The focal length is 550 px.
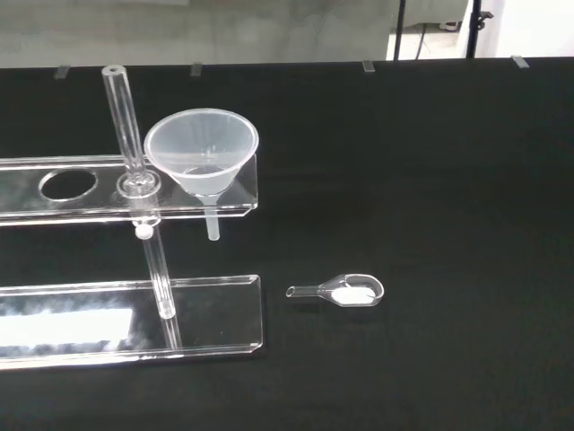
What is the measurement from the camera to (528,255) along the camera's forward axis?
0.659 meters

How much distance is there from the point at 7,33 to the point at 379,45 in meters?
0.832

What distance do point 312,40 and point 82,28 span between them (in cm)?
51.0

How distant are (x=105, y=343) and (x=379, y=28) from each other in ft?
3.165

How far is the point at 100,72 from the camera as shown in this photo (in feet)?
3.171

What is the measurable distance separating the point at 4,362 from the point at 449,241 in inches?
19.95

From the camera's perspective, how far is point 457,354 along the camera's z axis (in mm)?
556

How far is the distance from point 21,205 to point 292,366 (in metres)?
0.286

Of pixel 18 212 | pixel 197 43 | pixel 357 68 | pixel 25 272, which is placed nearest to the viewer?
pixel 18 212

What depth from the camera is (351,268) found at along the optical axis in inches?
25.14

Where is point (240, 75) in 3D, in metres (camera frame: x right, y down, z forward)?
(-0.086, -0.248, 0.966)

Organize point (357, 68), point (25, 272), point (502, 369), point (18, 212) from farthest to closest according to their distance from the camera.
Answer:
point (357, 68)
point (25, 272)
point (502, 369)
point (18, 212)

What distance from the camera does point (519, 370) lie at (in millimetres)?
545

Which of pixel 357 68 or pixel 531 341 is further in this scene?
pixel 357 68

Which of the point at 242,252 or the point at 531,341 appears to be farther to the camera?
the point at 242,252

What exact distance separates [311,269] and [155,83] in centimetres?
49.1

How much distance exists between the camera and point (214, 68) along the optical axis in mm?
983

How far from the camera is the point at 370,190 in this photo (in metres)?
0.743

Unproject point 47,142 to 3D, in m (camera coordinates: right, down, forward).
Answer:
(-0.356, -0.109, 0.811)

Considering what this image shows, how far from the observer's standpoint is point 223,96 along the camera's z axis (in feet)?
3.000

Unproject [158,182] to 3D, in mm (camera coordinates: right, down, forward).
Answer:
(-109, -28, 455)

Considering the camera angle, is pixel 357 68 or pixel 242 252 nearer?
pixel 242 252

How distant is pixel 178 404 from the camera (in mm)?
512
